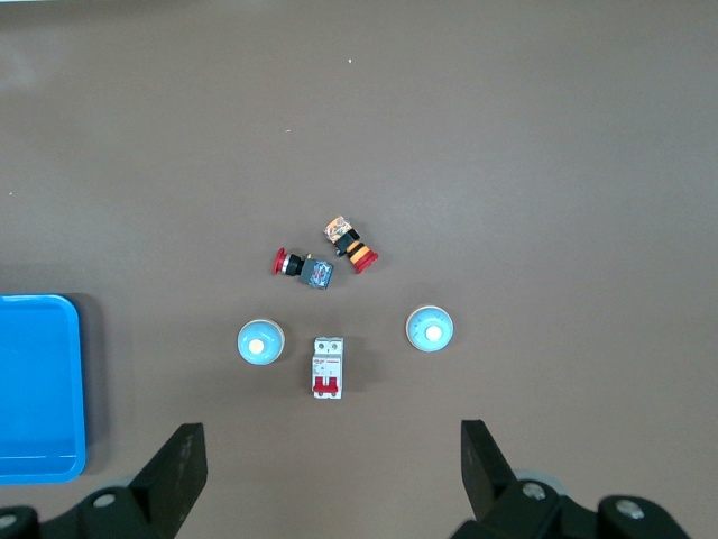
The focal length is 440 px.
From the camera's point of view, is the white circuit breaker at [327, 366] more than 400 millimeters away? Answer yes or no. Yes
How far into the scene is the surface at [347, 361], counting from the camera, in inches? 24.2 inches
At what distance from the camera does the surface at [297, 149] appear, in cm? 60.1 centimeters
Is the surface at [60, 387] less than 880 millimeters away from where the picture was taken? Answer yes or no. Yes
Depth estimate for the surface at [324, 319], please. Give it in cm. 61.2 centimeters
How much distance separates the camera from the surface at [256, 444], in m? 0.622 meters
